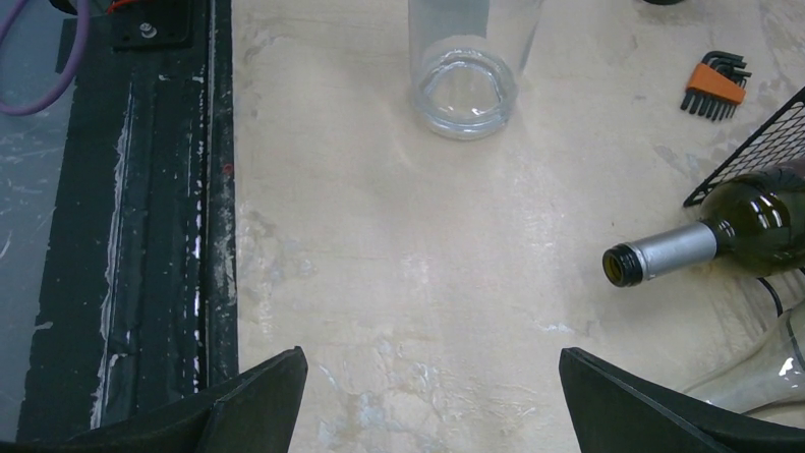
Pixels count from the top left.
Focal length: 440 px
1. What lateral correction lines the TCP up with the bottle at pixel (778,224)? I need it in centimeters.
My estimate is 22.5 centimeters right.
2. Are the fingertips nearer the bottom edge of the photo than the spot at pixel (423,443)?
No.
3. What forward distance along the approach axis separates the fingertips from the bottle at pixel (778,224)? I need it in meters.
Approx. 0.135 meters.
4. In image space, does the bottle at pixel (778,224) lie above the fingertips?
Yes.
